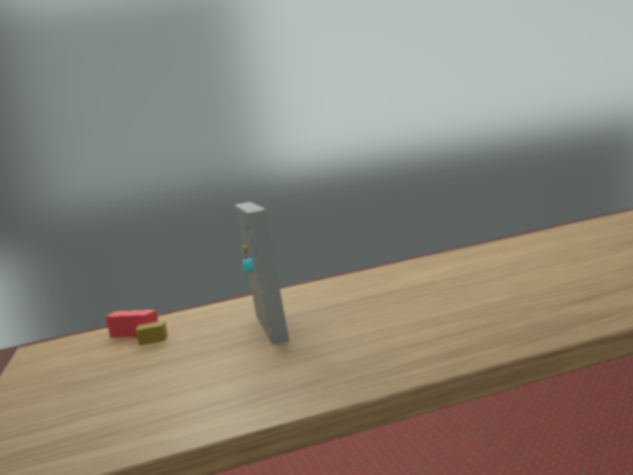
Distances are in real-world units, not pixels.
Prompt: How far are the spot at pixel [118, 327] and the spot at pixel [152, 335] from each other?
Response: 10 cm

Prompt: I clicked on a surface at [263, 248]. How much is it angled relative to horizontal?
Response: 90 degrees

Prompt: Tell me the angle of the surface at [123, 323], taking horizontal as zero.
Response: 90 degrees

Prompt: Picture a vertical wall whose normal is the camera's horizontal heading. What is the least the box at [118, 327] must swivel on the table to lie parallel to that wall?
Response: 27 degrees

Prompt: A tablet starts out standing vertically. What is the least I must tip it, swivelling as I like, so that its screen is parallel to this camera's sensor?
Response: 8 degrees

